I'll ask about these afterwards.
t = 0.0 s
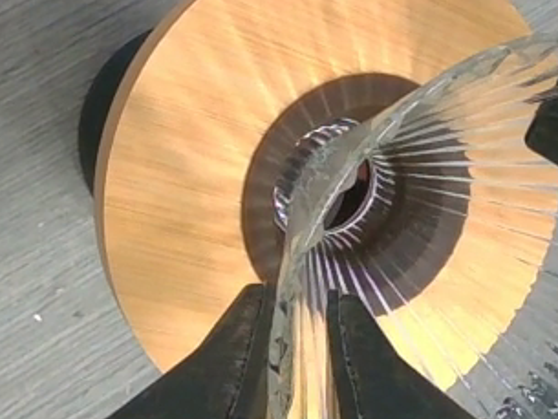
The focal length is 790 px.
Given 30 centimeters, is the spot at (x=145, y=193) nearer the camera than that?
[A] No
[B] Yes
B
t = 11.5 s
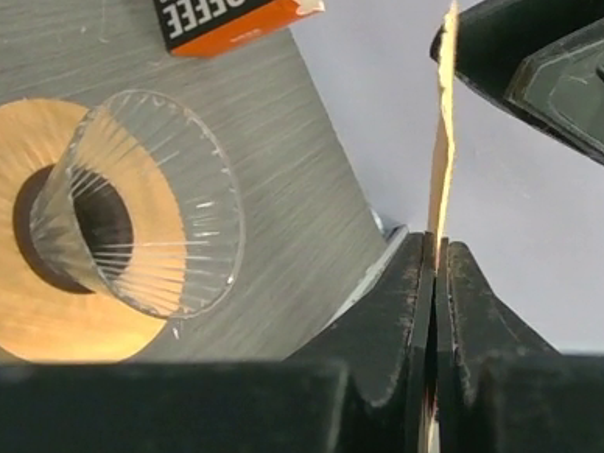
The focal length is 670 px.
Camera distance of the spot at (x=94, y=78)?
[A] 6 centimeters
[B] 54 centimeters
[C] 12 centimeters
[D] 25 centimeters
B
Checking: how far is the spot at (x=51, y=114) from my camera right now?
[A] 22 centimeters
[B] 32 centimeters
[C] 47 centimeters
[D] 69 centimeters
B
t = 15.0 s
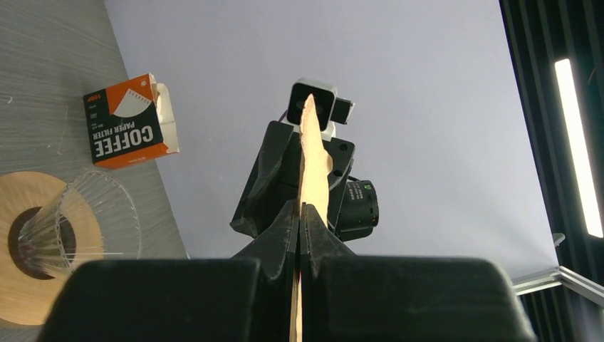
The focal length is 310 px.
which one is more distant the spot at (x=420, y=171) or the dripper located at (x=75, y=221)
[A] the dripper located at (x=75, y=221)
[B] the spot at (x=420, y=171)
B
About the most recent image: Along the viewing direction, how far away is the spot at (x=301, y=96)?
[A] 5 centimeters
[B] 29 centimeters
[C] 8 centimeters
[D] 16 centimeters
B
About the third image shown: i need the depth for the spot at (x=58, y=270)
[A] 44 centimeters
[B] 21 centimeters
B
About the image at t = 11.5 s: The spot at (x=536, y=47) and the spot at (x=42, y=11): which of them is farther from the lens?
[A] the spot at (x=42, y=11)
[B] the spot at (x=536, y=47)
A
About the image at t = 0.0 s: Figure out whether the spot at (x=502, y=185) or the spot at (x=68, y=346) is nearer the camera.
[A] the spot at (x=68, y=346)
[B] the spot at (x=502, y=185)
B
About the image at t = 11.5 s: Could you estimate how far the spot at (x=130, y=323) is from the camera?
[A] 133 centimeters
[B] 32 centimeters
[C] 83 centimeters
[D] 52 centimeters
B
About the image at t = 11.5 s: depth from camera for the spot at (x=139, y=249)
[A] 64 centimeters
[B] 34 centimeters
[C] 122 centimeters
B
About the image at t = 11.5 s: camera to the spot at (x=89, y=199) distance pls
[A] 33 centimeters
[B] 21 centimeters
A
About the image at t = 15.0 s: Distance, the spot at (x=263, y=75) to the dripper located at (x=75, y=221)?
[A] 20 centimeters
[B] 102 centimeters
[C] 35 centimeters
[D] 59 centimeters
D
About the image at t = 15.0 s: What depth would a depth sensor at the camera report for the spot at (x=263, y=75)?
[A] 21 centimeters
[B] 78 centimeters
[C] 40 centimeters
B
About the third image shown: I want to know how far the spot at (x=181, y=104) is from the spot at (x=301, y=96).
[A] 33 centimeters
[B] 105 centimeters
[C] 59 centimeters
C
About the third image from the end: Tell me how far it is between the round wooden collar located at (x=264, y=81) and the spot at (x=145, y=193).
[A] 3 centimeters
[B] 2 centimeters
A
